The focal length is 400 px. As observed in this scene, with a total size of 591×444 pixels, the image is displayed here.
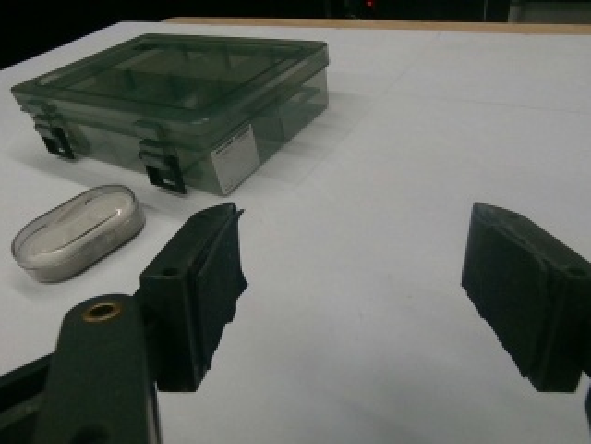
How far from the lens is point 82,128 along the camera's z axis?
0.913 ft

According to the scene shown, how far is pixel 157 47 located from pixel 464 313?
12.80 inches

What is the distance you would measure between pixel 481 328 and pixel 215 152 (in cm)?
15.5

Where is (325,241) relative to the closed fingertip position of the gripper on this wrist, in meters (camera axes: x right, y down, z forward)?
(-0.001, 0.003, 0.087)

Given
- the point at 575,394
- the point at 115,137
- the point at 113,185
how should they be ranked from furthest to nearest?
the point at 115,137 > the point at 113,185 > the point at 575,394

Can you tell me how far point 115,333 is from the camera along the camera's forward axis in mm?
63

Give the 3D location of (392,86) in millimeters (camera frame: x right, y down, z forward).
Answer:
(79, -110, 320)

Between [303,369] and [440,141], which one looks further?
[440,141]

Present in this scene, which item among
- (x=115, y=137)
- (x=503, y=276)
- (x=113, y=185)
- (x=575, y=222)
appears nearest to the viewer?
(x=503, y=276)

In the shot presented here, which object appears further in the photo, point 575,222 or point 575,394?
point 575,222

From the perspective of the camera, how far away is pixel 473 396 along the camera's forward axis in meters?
0.130

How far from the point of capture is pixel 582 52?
1.037 feet

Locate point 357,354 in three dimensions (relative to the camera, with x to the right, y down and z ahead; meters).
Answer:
(0.023, 0.050, 0.149)

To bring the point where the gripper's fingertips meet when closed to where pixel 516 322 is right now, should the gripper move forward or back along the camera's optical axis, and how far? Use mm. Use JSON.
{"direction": "back", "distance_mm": 33}

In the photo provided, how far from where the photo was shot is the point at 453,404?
130 millimetres

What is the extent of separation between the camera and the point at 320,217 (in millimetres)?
213

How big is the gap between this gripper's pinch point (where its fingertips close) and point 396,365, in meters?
0.059

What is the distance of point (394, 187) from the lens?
0.222m

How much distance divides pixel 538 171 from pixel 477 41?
211 mm

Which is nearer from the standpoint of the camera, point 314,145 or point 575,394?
point 575,394

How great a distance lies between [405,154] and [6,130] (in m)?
0.351

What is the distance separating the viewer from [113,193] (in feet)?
0.747

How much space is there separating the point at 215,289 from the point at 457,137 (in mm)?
215

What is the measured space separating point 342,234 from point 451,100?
6.22 inches

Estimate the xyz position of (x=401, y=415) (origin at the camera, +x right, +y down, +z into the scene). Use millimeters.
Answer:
(35, 64, 130)

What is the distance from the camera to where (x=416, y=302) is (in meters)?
0.162

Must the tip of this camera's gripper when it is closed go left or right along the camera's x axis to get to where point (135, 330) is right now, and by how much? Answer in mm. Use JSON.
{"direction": "left", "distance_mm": 41}
